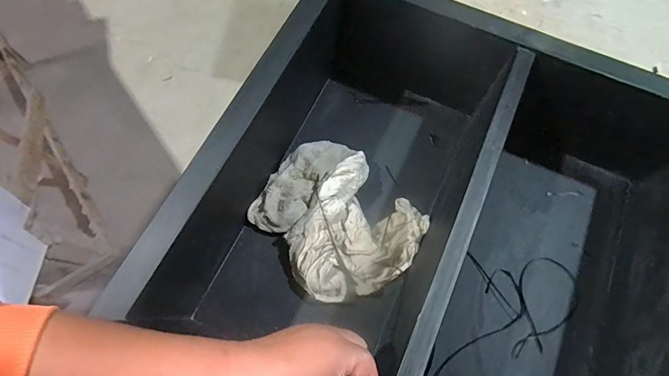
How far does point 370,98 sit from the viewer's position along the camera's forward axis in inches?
23.21

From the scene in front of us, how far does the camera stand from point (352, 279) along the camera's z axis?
18.30 inches

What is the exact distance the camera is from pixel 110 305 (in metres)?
0.305

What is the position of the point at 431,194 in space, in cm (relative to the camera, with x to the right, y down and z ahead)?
(14.4, 1.0, 53.0)

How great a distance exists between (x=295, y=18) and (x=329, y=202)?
0.231 m

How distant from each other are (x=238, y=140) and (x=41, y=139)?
1.039m

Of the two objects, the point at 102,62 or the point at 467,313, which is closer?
the point at 467,313

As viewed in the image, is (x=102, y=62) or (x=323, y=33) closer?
(x=323, y=33)

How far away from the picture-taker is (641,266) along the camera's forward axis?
449 millimetres

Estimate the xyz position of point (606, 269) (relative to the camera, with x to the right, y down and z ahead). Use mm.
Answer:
(381, 115, 501)

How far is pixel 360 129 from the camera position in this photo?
566 millimetres

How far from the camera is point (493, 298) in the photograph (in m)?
0.478

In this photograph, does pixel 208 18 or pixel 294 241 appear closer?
pixel 294 241

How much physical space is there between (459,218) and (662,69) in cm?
57.1

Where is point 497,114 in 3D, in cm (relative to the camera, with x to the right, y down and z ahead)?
(18.3, -8.2, 39.9)

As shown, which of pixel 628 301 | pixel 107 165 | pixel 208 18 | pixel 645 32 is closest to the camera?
pixel 628 301

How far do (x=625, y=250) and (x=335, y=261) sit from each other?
0.394 meters

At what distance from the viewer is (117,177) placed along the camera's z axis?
1392 millimetres

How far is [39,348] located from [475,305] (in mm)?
453

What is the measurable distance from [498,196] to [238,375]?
42.8 cm

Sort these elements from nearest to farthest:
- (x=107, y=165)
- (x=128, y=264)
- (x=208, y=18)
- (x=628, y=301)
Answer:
(x=128, y=264)
(x=628, y=301)
(x=107, y=165)
(x=208, y=18)

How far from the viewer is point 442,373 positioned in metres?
0.447

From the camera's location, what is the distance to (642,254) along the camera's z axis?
1.501ft
